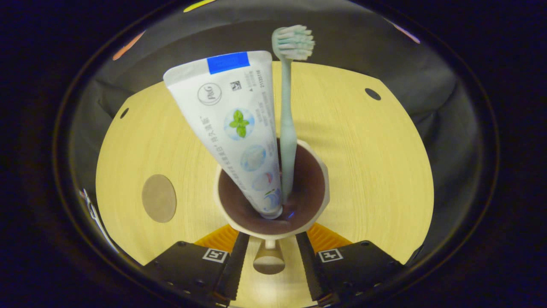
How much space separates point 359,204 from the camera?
0.16 meters

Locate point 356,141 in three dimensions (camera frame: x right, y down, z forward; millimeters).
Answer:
(140, -32, 204)

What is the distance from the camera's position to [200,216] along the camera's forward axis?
0.491 feet

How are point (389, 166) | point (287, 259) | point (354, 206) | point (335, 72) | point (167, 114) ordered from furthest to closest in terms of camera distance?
point (335, 72)
point (167, 114)
point (389, 166)
point (354, 206)
point (287, 259)

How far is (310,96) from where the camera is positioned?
23.9 centimetres

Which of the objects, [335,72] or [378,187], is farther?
[335,72]

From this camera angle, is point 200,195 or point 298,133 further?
point 298,133

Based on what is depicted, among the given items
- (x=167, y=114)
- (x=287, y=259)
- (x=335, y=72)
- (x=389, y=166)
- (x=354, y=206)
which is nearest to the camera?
(x=287, y=259)

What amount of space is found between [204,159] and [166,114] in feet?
0.57

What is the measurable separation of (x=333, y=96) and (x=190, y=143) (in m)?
0.29

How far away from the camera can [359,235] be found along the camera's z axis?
0.14 m

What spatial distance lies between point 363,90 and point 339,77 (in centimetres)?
7.4

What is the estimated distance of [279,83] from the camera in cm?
26.4

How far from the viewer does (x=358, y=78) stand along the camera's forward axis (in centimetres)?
29.4

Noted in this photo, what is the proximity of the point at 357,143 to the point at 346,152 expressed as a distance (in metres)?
0.03

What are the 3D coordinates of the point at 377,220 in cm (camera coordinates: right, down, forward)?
(16.7, 11.7, 15.2)

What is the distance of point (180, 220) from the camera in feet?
0.47

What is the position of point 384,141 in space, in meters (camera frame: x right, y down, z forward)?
(0.220, -0.037, 0.207)

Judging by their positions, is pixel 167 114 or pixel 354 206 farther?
pixel 167 114

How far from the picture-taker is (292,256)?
0.445 ft

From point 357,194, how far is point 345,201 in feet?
0.08

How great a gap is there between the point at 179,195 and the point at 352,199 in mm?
254

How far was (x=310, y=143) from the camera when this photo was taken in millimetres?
198
